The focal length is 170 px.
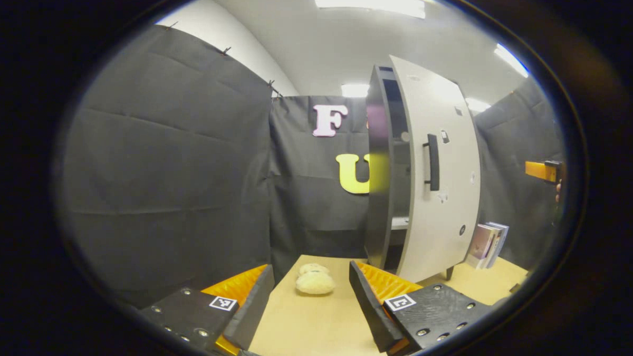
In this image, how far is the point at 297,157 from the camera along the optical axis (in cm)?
95.0

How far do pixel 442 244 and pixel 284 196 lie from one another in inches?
30.26

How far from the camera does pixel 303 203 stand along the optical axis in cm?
88.7

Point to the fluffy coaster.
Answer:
(314, 282)

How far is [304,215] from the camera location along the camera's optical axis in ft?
2.900

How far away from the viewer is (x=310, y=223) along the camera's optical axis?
0.882 m

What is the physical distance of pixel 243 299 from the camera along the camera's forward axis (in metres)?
0.073

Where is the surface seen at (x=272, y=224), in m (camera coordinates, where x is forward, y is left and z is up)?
(0.879, 0.239, -0.293)

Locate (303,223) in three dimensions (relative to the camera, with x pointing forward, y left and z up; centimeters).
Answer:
(88.2, 6.8, -28.3)

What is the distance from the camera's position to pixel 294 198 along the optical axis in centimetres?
88.6

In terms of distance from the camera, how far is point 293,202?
0.884 metres

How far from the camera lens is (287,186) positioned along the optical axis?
0.888 meters
